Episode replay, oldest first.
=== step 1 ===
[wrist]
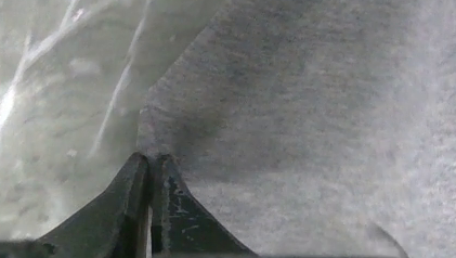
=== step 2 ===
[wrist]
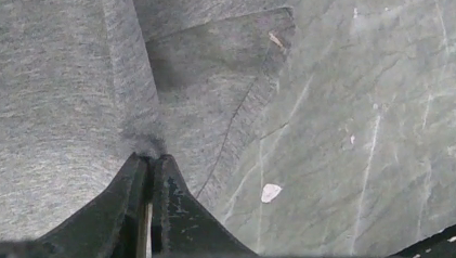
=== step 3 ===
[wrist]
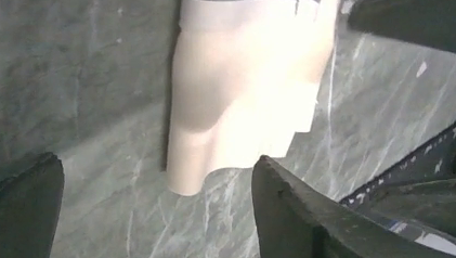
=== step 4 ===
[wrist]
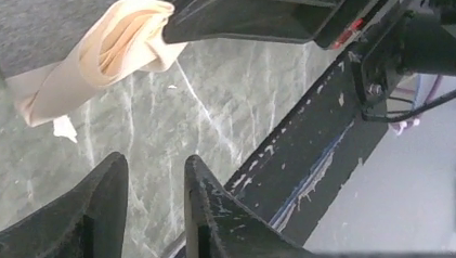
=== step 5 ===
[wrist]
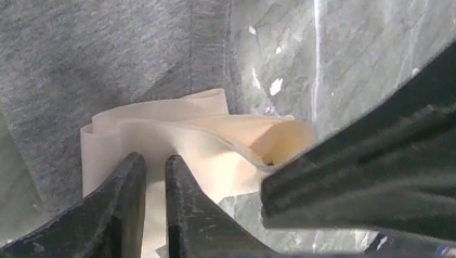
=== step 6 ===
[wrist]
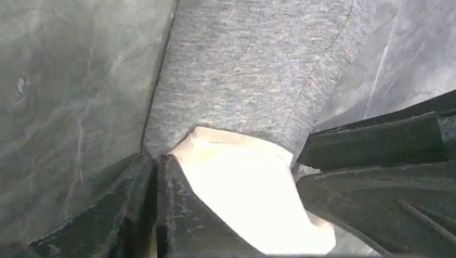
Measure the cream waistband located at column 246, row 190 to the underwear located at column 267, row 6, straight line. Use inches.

~2.6 inches

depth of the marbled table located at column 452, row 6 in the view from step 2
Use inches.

~7.9 inches

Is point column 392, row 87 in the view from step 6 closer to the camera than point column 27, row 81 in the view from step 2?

no

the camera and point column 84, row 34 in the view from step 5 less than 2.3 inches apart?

no

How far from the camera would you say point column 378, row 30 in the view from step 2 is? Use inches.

~7.7 inches

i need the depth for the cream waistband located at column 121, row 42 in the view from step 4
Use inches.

~6.8 inches

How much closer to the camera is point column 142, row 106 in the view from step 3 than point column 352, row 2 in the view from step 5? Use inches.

2.2 inches

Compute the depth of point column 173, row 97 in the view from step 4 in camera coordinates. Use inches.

~11.0 inches

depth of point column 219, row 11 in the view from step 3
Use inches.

~5.8 inches

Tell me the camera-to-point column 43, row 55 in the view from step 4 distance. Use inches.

~8.1 inches

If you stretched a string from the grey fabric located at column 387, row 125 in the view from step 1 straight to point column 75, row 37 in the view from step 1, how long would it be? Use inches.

~4.2 inches

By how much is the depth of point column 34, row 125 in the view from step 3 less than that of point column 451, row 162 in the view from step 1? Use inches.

1.6 inches

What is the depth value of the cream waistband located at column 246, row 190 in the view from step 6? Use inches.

~6.8 inches

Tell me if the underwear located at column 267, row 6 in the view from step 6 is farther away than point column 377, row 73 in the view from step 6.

no

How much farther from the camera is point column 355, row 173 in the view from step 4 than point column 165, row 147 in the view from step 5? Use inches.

13.4 inches

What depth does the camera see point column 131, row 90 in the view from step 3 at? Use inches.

~6.1 inches

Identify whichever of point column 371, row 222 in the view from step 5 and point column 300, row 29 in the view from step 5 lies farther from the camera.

point column 300, row 29 in the view from step 5

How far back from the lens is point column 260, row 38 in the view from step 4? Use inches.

~8.5 inches

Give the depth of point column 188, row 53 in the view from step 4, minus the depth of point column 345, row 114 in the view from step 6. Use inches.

2.0 inches

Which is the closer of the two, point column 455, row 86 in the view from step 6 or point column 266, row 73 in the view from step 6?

point column 266, row 73 in the view from step 6

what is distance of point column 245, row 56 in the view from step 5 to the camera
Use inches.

~7.3 inches

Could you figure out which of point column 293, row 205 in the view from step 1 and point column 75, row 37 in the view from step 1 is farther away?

point column 293, row 205 in the view from step 1

